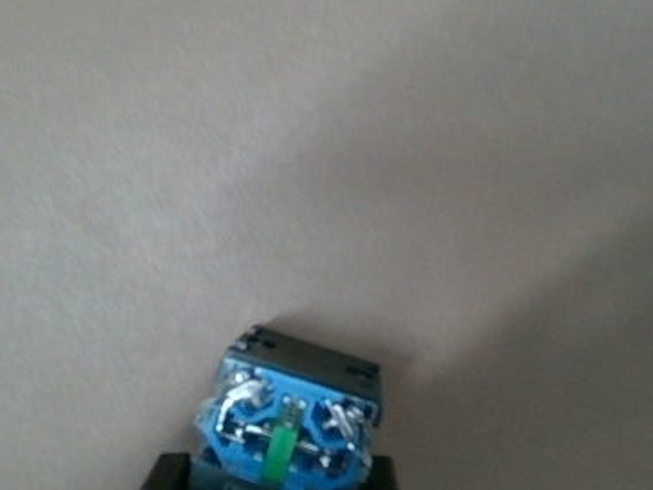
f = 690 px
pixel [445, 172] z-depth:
15 cm.
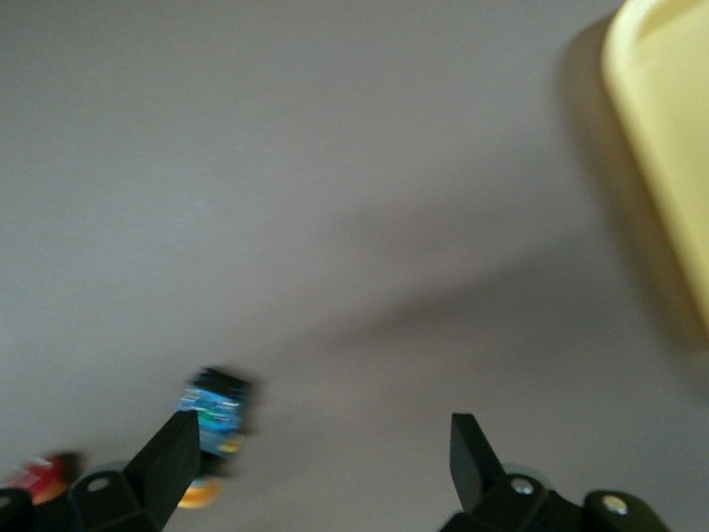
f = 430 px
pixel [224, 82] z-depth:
26 cm.
